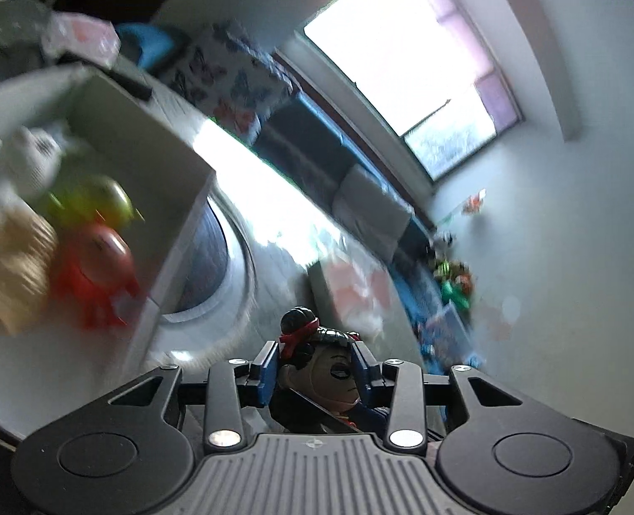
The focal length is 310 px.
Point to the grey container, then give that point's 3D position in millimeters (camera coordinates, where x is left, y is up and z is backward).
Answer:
(146,147), at (169, 111, -264)

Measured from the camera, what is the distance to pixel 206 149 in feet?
1.48

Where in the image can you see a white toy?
[29, 160]

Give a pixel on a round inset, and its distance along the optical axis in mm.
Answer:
[205,265], 308 mm

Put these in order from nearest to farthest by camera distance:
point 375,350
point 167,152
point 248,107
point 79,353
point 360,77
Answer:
point 79,353 < point 167,152 < point 375,350 < point 248,107 < point 360,77

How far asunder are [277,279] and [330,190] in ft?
5.59

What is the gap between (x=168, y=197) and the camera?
0.30m

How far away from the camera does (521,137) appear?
8.211 ft

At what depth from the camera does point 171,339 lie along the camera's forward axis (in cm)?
22.0

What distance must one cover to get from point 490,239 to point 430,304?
793 millimetres

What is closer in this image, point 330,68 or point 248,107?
point 248,107

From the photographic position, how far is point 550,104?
77.69 inches

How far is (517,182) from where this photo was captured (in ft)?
7.59

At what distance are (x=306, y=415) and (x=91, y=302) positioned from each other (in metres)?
0.15

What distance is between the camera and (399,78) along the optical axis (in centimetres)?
243.7

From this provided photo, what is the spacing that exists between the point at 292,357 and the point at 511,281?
2311 mm

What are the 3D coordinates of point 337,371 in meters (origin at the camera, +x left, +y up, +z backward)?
(-0.011, -0.059, -0.155)

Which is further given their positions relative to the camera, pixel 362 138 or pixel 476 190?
pixel 476 190

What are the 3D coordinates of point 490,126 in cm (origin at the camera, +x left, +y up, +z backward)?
(-182.9, 141.2, -273.1)

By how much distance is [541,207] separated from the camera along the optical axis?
6.648 ft
